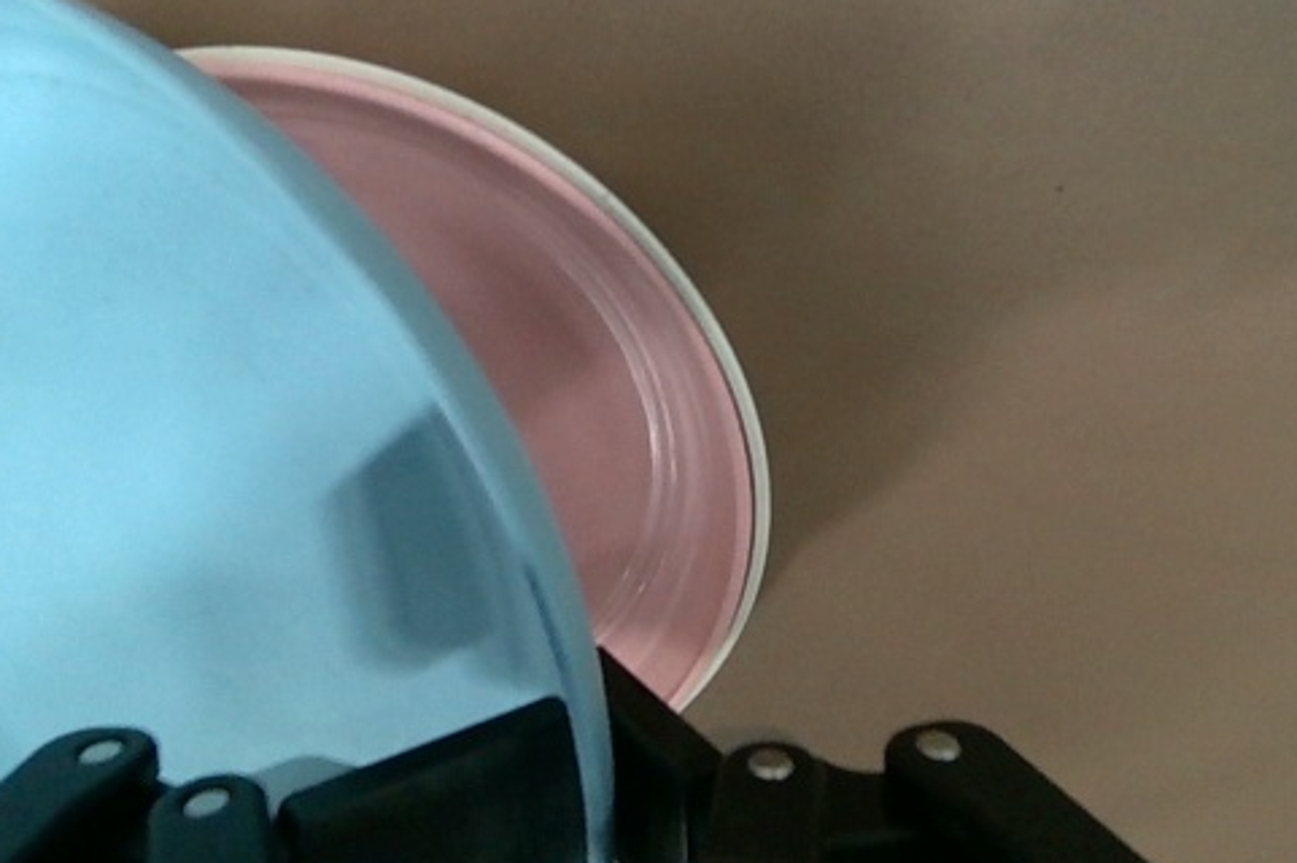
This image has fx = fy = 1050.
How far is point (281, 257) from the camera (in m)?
0.15
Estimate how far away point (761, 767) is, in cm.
11.6
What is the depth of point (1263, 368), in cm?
22.7
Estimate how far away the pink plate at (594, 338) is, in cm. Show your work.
Real span: about 13.7 cm
Edges: (362, 63), (749, 609)
Span in pixels = sqrt((749 - 362)^2 + (609 - 63)^2) = 669 px
Distance from the camera = focal length * real span / span in pixels = 1050 * 13.7 / 669 = 21.5 cm
